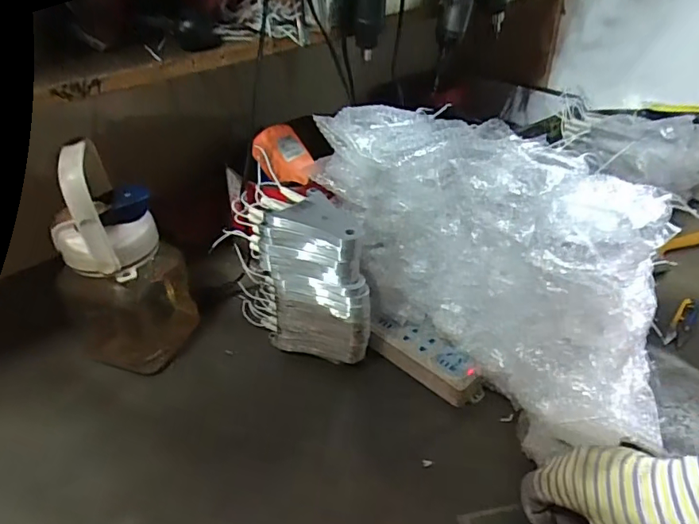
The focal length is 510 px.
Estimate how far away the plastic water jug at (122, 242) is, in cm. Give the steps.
Edge pixels: (62, 146), (163, 367)
True size ≈ 26.1 cm
Apparent size = √((163 − 62)² + (367 − 146)²) = 243 px
Distance = focal length × true size ÷ apparent size = 510 × 26.1 ÷ 243 = 54.8 cm
